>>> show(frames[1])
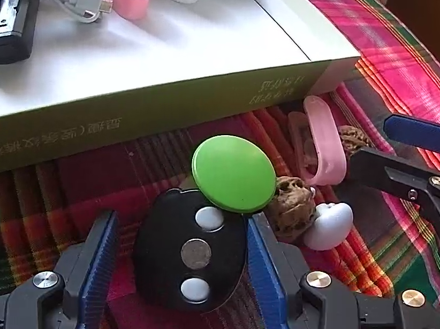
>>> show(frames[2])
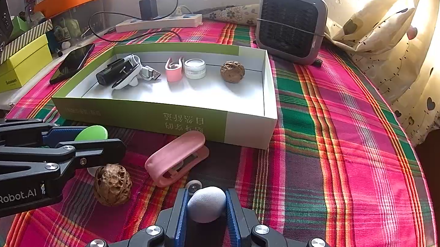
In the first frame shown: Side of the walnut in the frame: right.
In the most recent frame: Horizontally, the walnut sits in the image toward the left.
